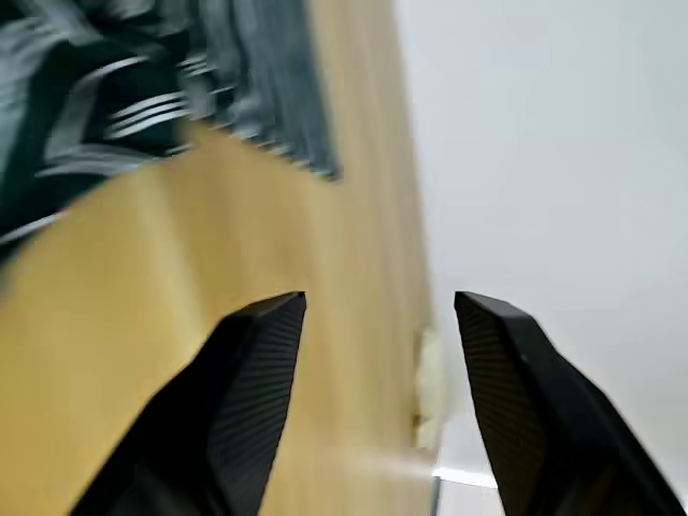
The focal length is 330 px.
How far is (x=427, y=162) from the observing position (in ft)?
1.93

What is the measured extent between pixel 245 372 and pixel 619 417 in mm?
68

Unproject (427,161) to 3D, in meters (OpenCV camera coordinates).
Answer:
(0.147, -0.203, 0.587)

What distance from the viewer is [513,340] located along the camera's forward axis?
67 mm

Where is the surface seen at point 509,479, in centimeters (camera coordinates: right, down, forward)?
(3.3, 4.2, 6.7)

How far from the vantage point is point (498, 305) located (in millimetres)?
83

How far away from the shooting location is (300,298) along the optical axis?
0.10m

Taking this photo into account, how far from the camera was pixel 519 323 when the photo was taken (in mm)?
72

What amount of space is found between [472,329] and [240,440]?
6.2 cm

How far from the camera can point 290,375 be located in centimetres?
9.2

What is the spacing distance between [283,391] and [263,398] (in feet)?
0.05

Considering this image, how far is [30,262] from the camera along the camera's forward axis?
4.57 inches

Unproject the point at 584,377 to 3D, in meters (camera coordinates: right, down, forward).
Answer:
(0.045, 0.020, 0.062)

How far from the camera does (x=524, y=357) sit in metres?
0.06

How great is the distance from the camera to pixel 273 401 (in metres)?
0.08

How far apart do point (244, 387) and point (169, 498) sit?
2.0 cm
